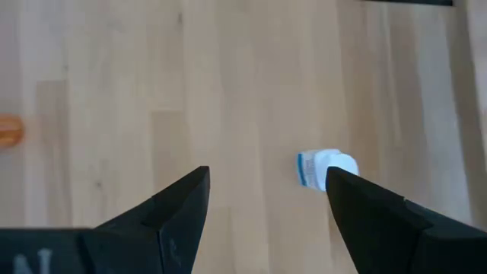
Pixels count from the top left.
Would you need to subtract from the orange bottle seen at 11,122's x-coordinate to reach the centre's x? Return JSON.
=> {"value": "no"}
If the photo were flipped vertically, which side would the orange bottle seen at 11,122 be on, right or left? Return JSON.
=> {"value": "left"}
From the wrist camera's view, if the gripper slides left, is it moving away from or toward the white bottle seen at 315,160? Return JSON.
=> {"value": "away from"}
